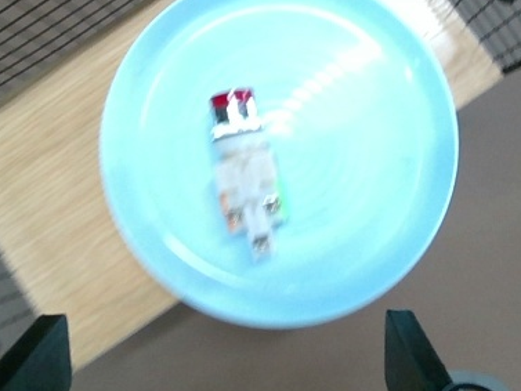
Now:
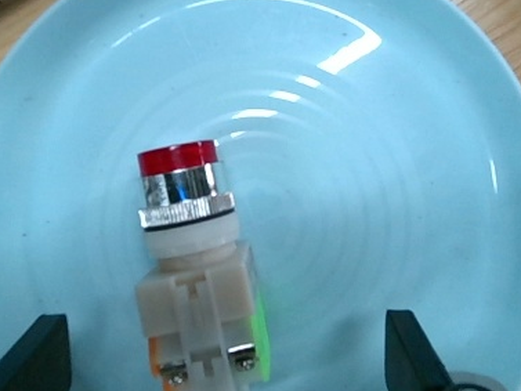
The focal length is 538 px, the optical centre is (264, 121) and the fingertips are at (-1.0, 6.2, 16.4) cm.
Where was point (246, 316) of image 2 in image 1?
[272, 181]
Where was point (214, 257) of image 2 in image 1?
[253, 152]
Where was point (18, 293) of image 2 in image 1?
[141, 182]
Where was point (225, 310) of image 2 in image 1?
[261, 178]
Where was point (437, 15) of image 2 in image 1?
[382, 15]
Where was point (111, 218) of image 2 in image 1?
[193, 139]
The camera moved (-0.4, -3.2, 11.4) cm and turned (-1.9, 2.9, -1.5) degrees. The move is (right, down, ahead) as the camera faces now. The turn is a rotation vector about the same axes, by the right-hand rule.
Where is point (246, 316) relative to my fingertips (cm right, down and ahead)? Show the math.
In image 1: (272, 181)
Lens distortion: small
Without the rotation = (272, 181) rotated by (1.9, -2.9, 1.5) degrees = (243, 163)
Shift in y = 163 - 316 = -153 px
Pixels from centre = 163 - 121 = 42 px
Depth = (focal length × move down - pixels from centre × move ahead) / shift = (538 × (-3.2) - 42 × 11.4) / (-153) = (-1721.6 - 478.8) / (-153) = -2200.4 / (-153) = 14.4 cm
Right of the camera = (x - centre x) × depth / focal length = (246 - 264) × 14.4 / 538 = -0.5 cm
Down from the camera = (y - centre y) × depth / focal length = (316 - 121) × 14.4 / 538 = 5.2 cm
From the fingertips = (right, down, depth) - fingertips = (-0.5, 5.2, 14.4) - (-1.0, 6.2, 16.4) = (0.5, -1.0, -2.0) cm
Would closing now pinch that exact spot? maybe
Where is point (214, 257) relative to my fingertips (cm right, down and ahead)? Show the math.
In image 1: (253, 152)
Lens distortion: small
Without the rotation = (253, 152) rotated by (1.9, -2.9, 1.5) degrees = (225, 134)
Shift in y = 134 - 257 = -123 px
Pixels from centre = 134 - 121 = 13 px
Depth = (focal length × move down - pixels from centre × move ahead) / shift = (538 × (-3.2) - 13 × 11.4) / (-123) = (-1721.6 - 148.2) / (-123) = -1869.8 / (-123) = 15.2 cm
Right of the camera = (x - centre x) × depth / focal length = (214 - 264) × 15.2 / 538 = -1.4 cm
Down from the camera = (y - centre y) × depth / focal length = (257 - 121) × 15.2 / 538 = 3.8 cm
From the fingertips = (right, down, depth) - fingertips = (-1.4, 3.8, 15.2) - (-1.0, 6.2, 16.4) = (-0.4, -2.4, -1.2) cm
Would closing now pinch that exact spot? no
